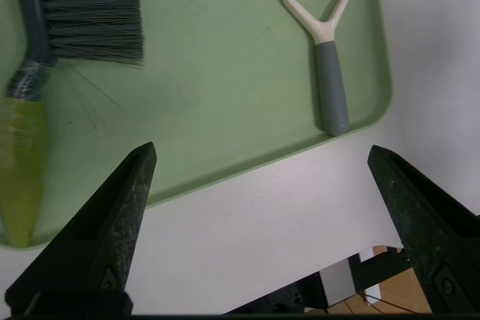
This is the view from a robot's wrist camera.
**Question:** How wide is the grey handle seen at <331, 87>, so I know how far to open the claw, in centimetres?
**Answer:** 2.2 cm

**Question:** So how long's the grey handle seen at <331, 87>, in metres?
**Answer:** 0.085 m

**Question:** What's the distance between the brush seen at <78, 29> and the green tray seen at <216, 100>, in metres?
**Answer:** 0.114 m

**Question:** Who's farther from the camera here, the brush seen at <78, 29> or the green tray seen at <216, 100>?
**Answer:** the green tray

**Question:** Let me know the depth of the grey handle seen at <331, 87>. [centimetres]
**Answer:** 26.2 cm

